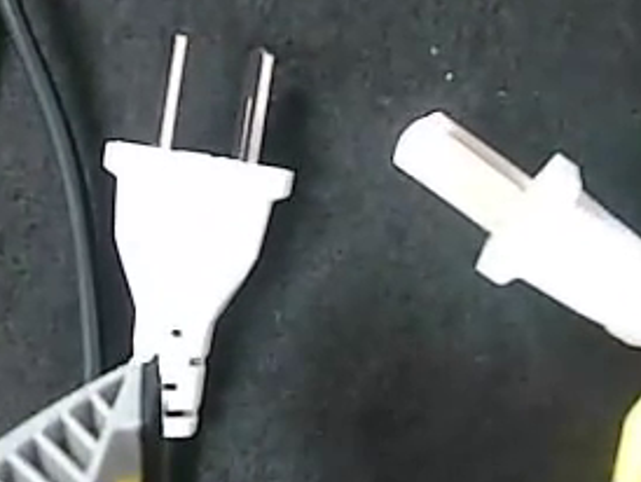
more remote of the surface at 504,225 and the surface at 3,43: the surface at 3,43
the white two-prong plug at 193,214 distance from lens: 13.7 centimeters
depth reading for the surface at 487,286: 14.1 centimeters
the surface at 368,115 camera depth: 14.8 centimeters
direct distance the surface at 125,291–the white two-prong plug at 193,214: 2.1 centimeters
